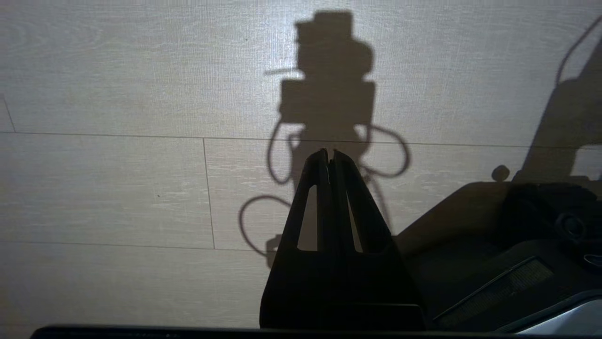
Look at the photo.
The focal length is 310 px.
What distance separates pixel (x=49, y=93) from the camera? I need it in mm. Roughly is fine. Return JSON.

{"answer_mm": 435}

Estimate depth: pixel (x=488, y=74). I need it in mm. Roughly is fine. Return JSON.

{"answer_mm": 410}

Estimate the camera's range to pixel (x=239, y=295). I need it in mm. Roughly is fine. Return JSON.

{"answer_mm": 561}

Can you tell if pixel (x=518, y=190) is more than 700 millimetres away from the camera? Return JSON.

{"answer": false}

